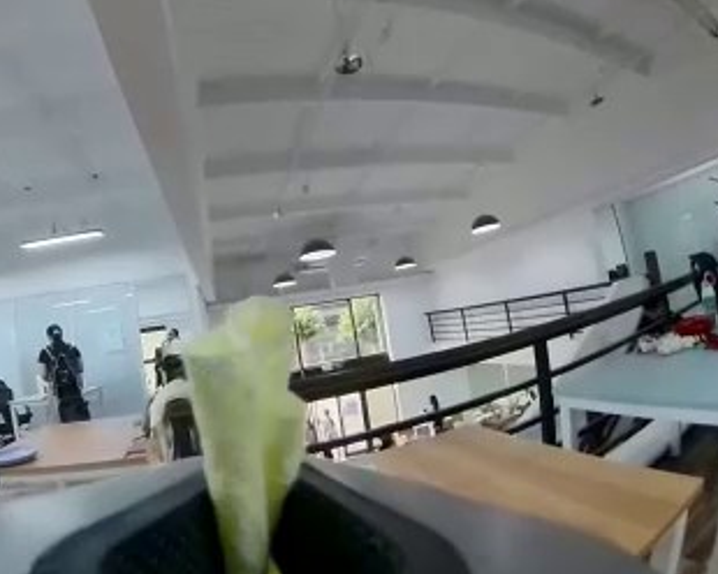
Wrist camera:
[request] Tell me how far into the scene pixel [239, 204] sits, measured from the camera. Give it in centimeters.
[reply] ~517.6 centimeters
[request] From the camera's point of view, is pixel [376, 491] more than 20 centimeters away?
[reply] nope
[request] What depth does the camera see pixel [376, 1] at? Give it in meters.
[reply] ~2.258 meters
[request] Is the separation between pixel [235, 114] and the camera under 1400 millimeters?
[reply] nope
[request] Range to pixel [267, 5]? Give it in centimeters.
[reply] ~223.1 centimeters
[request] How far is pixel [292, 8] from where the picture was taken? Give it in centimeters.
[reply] ~233.2 centimeters
